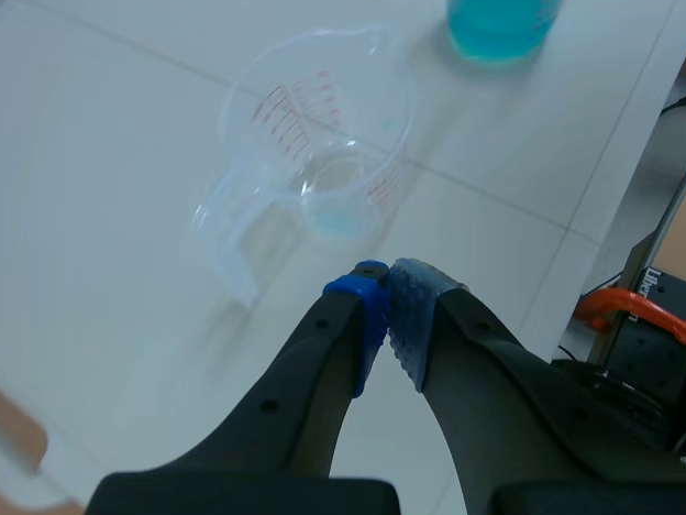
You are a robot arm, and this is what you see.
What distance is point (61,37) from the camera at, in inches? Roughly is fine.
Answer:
About 15 inches.
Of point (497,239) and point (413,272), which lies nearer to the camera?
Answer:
Point (413,272).
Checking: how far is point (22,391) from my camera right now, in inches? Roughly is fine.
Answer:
About 10 inches.
